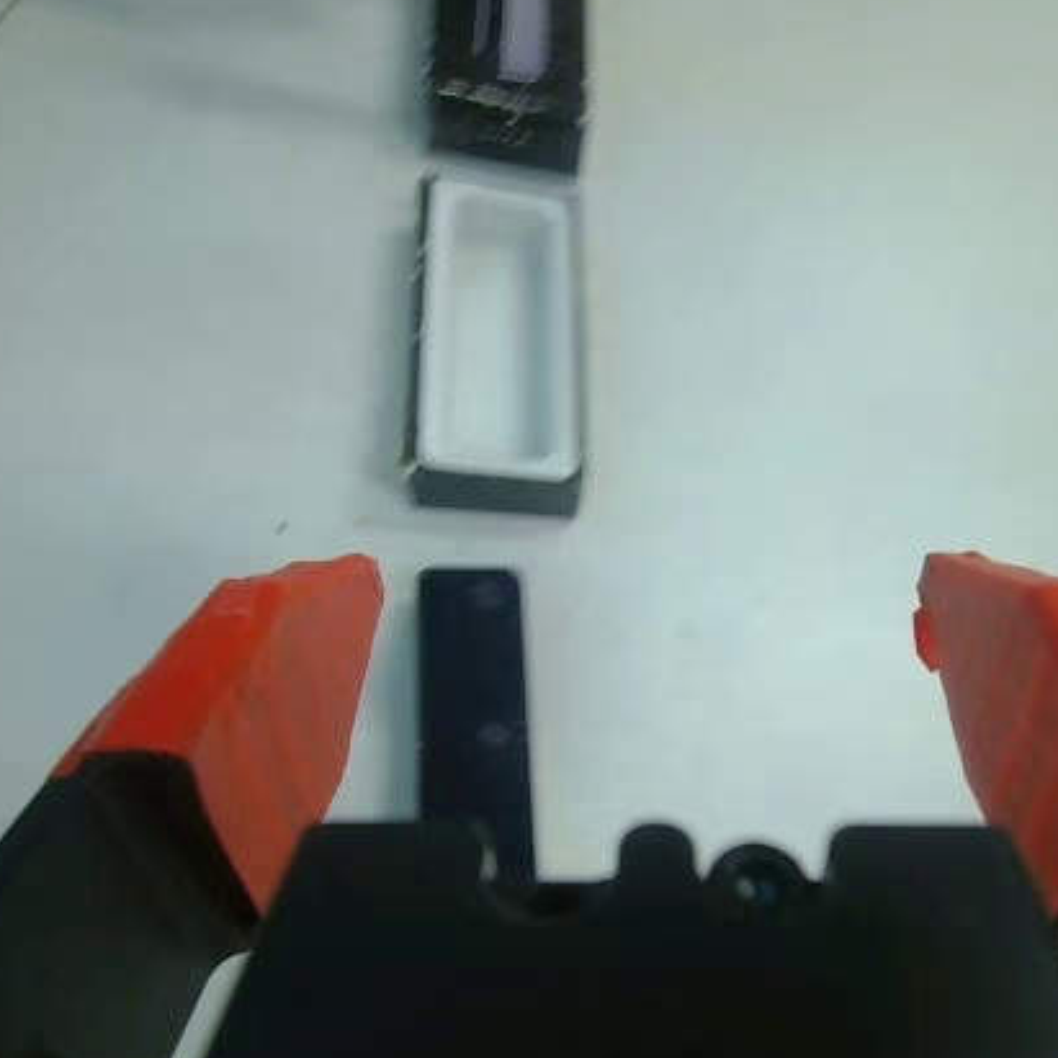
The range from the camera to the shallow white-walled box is 230 mm.
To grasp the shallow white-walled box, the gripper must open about 46 mm.
